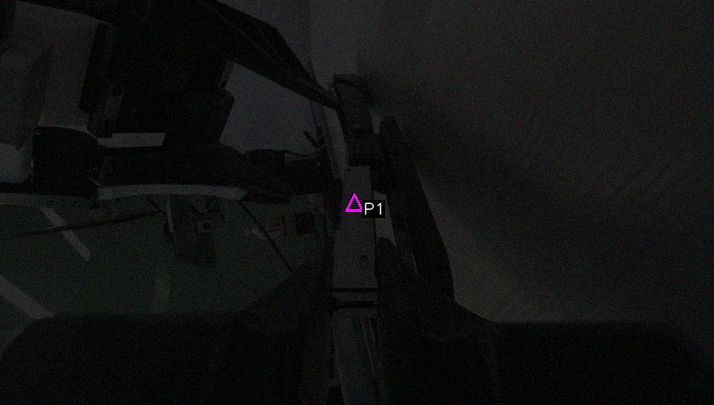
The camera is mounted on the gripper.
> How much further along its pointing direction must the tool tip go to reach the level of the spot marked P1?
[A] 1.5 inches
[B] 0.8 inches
B
